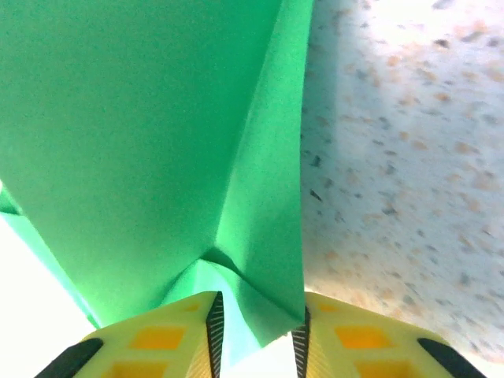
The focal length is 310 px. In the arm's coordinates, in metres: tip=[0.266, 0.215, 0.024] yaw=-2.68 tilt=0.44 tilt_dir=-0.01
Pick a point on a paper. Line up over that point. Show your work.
Paper: at (151, 113)
Going straight down, the gripper lands at: (263, 298)
Error right in the image ≈ -0.017 m
Error up in the image ≈ 0.056 m
Image right, in the arm's axes = (cos(yaw), sin(yaw)) = (cos(-2.68), sin(-2.68)) = (-0.895, -0.445)
Image up, in the arm's axes = (-sin(yaw), cos(yaw)) = (0.445, -0.895)
Move = error right × image right + error up × image up = -0.017 × (-0.895, -0.445) + 0.056 × (0.445, -0.895) = (0.040, -0.043) m
Target = tip + move = (0.266, 0.215) + (0.040, -0.043) = (0.306, 0.172) m
Distance to move = √(0.040² + (-0.043)²) = 0.059 m
Already lined up (within 0.02 m)? 0.059 ≥ 0.02, so no
